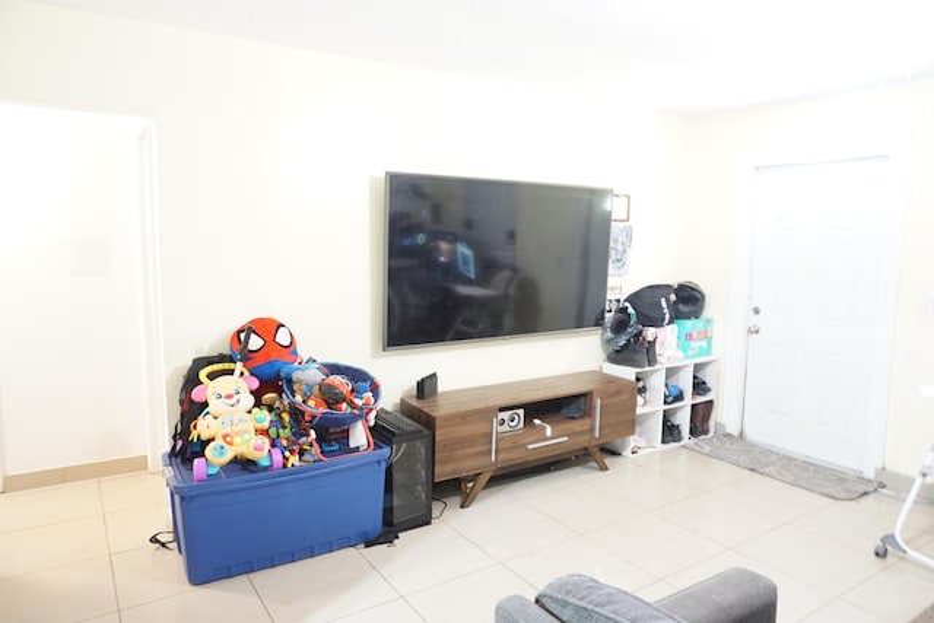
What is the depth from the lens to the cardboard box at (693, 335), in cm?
437.5
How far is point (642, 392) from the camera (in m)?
4.152
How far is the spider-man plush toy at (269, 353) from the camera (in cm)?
285.6
